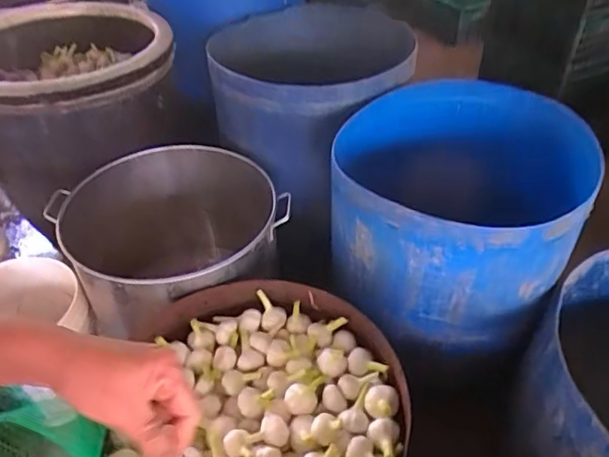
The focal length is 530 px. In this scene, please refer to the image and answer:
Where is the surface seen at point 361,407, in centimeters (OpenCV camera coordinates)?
(10.9, 34.6, 102.3)

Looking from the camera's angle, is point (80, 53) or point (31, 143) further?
point (80, 53)

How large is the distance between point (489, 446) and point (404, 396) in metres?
0.311

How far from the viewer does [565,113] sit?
1174 mm

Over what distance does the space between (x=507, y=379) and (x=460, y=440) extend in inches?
6.95

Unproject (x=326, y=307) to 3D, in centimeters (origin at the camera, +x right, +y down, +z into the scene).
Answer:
(4.8, 17.2, 115.1)

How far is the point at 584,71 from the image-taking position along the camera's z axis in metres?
1.903

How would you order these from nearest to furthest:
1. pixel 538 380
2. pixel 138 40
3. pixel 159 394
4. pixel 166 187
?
pixel 159 394 → pixel 538 380 → pixel 138 40 → pixel 166 187

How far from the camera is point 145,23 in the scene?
1265 mm

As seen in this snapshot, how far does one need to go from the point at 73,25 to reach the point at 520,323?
1.317 meters

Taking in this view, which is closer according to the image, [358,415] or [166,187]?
[358,415]

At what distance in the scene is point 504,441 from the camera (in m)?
1.137

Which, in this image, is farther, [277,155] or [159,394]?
[277,155]

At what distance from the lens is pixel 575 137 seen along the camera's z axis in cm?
117.3

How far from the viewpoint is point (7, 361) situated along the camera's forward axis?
1.163 feet

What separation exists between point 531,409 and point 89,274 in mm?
953

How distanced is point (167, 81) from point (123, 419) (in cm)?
107.9

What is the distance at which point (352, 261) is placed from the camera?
1.242 meters

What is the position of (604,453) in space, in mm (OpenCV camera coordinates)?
(539, 405, 954)

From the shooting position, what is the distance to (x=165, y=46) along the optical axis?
1249mm

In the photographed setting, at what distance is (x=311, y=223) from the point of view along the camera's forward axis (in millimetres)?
1411

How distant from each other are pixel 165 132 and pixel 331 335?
2.217 ft

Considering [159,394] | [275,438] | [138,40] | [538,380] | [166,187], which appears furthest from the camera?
[166,187]
